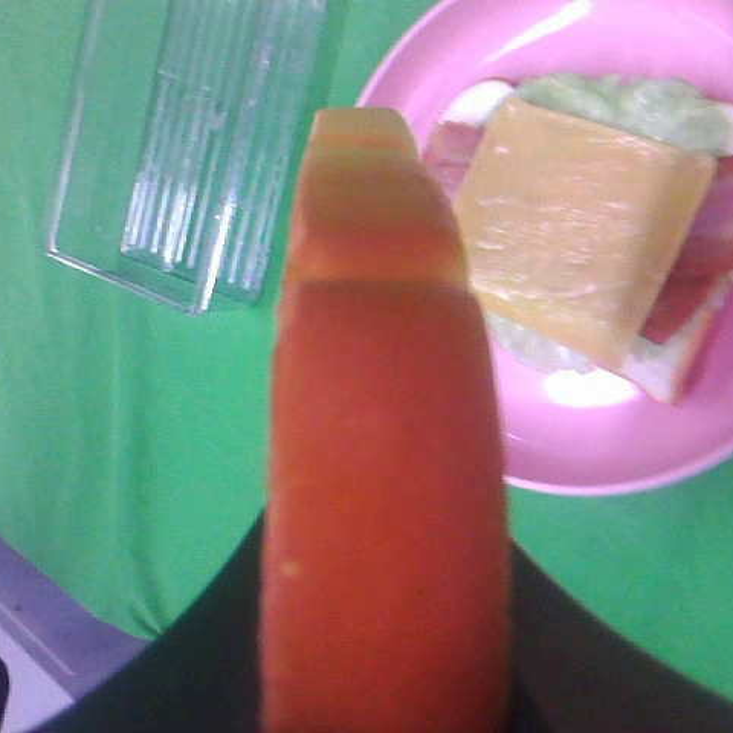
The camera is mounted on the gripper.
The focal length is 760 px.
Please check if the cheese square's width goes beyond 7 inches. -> no
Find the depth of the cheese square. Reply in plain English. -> About 11.0 inches from the camera.
